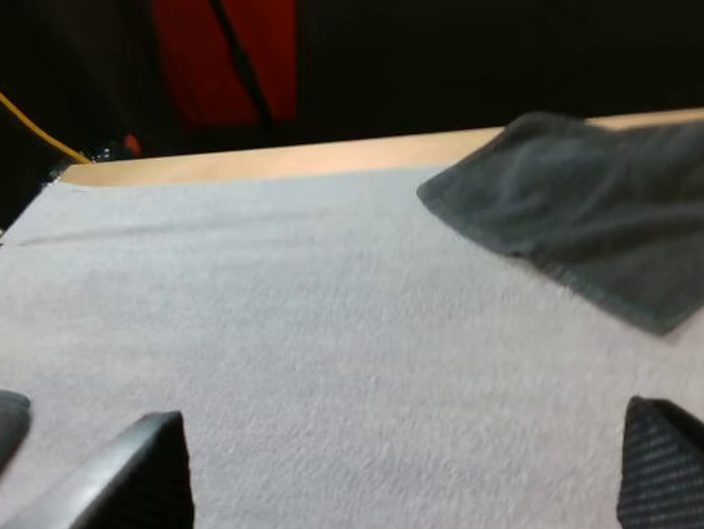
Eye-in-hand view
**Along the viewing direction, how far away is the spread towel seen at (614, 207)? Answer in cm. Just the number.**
61.9

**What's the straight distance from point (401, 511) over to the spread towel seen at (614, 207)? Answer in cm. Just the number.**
30.0

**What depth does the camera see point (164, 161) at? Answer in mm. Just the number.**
966

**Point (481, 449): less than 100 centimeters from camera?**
yes

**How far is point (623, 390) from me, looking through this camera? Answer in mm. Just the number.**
488

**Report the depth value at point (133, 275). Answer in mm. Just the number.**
784

